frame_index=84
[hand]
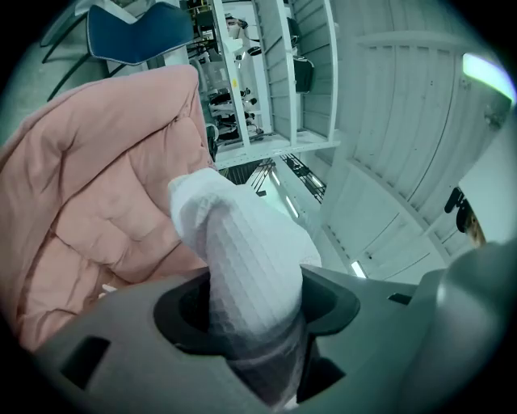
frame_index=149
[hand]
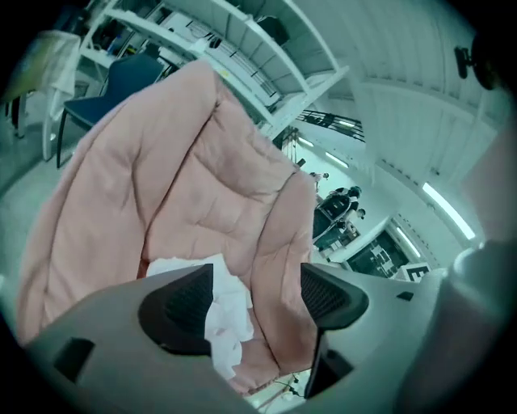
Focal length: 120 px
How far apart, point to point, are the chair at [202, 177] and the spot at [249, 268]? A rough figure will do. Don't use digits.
thirty-four centimetres
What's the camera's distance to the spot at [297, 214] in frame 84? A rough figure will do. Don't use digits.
four hundred thirty-six centimetres
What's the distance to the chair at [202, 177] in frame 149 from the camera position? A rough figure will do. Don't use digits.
twenty-nine centimetres
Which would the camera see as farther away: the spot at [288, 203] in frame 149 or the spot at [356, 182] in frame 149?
the spot at [356, 182] in frame 149
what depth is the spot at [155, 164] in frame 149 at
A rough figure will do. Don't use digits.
seventeen centimetres
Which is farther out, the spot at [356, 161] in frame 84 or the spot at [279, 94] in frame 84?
the spot at [356, 161] in frame 84
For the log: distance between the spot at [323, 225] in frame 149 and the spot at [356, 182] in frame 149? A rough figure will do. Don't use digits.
two hundred ninety-one centimetres
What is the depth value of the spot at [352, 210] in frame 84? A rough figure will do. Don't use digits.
two hundred six centimetres
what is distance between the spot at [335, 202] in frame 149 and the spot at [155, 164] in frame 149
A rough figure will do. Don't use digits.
one hundred seventy-four centimetres
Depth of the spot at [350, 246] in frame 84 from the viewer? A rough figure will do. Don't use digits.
two hundred twenty-six centimetres
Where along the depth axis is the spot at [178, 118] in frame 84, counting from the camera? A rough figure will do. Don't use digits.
twenty-two centimetres
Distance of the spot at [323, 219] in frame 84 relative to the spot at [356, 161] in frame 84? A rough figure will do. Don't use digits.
one hundred seventy-two centimetres
